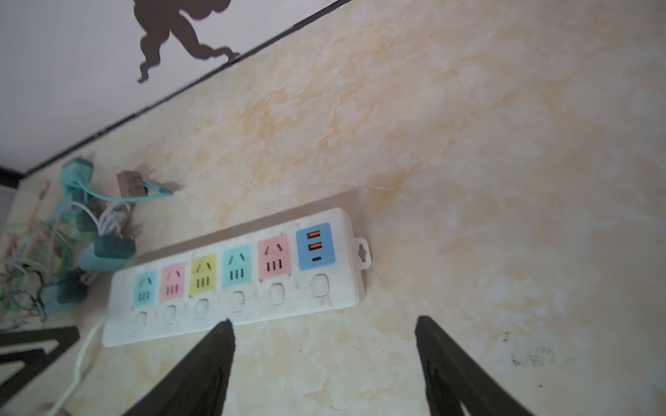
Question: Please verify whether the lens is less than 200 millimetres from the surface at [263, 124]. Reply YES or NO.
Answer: NO

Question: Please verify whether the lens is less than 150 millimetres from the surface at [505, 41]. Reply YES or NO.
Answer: NO

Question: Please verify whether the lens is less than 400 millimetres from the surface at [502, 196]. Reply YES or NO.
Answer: YES

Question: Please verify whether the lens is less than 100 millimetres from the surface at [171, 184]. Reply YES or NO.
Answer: NO

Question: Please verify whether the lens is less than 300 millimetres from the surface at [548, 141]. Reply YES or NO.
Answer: YES

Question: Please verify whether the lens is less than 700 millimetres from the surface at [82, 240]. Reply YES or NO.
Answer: YES

